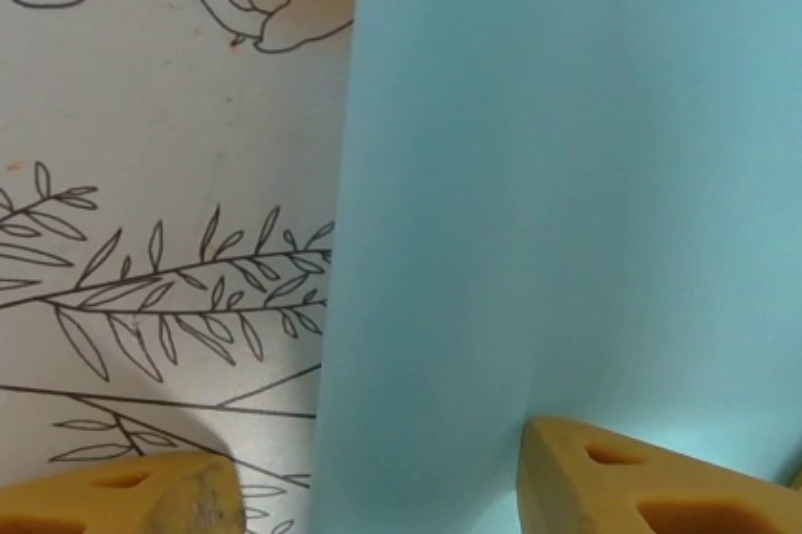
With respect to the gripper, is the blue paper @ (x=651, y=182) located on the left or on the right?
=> right
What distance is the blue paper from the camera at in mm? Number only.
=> 79
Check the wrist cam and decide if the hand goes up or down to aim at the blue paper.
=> up
